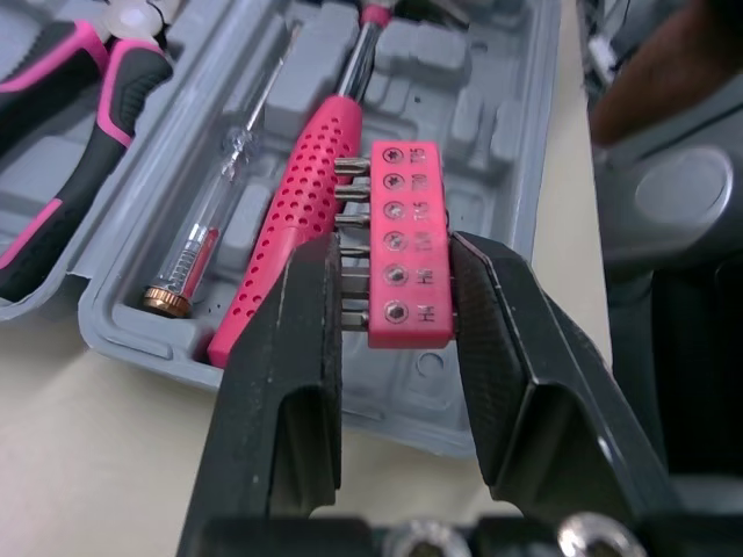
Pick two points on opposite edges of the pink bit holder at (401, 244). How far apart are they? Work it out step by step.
True span ≈ 1.6 cm
Opposite edges: (369, 244), (447, 244)
Span in the image = 447 − 369 = 78 px
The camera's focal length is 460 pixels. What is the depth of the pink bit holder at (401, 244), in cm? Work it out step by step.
Depth = focal length × true span ÷ span in the image = 460 × 1.6 ÷ 78 = 9.4 cm
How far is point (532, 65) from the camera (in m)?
0.178
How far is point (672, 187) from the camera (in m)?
0.336
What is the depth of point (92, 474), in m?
0.126
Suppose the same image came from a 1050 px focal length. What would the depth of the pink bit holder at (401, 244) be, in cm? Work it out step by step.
Depth = focal length × true span ÷ span in the image = 1050 × 1.6 ÷ 78 = 21.5 cm
